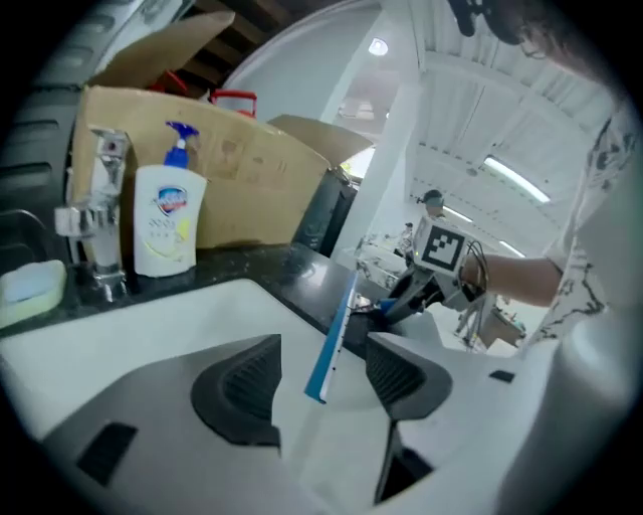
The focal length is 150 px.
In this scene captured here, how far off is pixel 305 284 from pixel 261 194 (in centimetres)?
21.2

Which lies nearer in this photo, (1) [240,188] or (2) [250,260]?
(1) [240,188]

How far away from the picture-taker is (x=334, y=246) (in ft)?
5.080

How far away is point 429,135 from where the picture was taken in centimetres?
198.4

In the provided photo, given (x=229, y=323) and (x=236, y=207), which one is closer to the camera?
(x=229, y=323)

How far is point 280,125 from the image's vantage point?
57.6cm

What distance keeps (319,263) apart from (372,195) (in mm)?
1145

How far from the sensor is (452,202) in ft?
9.777

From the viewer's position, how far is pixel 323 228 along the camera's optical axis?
128.9cm

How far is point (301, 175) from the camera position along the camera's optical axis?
13.80 inches

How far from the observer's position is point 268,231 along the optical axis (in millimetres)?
390

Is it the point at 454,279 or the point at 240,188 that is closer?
the point at 454,279

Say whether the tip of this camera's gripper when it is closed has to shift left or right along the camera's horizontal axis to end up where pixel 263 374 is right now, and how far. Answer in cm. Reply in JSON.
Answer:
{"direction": "left", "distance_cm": 3.8}

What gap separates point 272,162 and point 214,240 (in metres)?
0.201

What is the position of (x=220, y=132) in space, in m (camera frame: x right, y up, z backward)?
(-0.156, 0.190, -0.163)

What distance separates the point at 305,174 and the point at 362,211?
110.1 centimetres

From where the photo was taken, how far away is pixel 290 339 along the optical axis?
16.5 centimetres

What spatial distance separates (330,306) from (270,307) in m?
0.100

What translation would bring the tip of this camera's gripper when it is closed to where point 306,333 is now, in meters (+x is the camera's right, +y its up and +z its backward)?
(-0.029, -0.044, -0.071)

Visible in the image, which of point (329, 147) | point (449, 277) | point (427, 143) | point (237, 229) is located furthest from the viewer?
point (427, 143)

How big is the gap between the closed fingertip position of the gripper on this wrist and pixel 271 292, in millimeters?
153

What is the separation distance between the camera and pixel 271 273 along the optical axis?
11.17 inches

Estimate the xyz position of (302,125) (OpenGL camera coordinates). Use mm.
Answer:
(-92, 602, -555)

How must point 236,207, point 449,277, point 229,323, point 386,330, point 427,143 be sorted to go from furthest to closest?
point 427,143 → point 236,207 → point 386,330 → point 449,277 → point 229,323

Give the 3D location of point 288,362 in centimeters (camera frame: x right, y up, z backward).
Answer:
(-3.5, -10.9, -13.6)

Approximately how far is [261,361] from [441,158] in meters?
3.802

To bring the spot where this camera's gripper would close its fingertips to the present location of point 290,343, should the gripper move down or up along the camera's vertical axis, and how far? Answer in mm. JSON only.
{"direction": "down", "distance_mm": 46}
